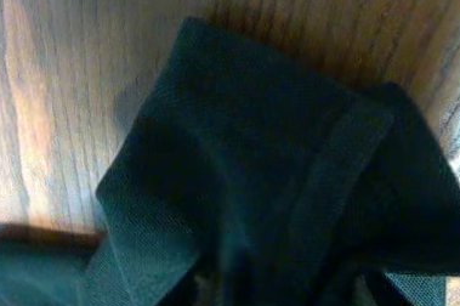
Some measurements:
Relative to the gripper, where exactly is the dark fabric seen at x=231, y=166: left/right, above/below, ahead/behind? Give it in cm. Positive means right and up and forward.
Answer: [-1.2, +2.4, +1.5]
